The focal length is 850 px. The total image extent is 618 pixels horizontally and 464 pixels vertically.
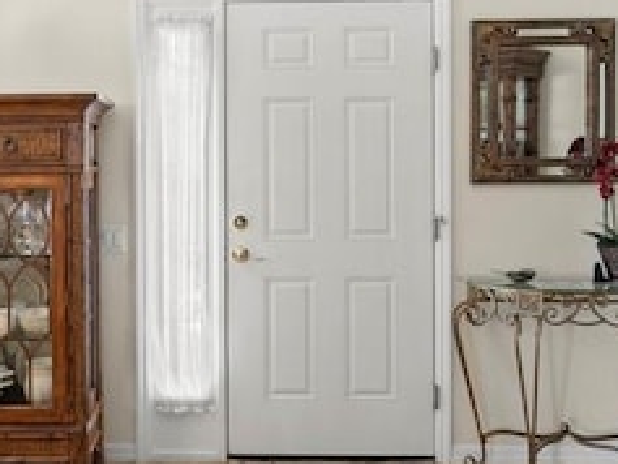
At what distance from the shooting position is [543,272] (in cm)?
377

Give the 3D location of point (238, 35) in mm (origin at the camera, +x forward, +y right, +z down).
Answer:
(3576, -307, -842)

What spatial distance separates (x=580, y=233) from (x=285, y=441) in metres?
1.52

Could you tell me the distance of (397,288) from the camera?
374 cm

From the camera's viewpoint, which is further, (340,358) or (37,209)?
(340,358)

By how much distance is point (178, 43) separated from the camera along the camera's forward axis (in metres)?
3.56

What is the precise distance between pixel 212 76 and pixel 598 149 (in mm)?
1624

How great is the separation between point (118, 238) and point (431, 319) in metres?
1.38

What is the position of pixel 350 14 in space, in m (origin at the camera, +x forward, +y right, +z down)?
(3.61, 0.17, -0.93)

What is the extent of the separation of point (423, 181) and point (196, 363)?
1241mm

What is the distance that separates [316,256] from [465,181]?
70 centimetres

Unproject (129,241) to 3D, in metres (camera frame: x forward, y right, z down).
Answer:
(3.62, -0.78, 0.04)

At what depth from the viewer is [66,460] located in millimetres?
3165

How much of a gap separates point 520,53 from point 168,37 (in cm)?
147

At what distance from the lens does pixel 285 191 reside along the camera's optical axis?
366 centimetres

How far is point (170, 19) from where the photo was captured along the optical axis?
3.55m

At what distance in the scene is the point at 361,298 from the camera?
3733 mm

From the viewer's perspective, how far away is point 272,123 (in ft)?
11.9

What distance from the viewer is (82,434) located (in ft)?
10.4
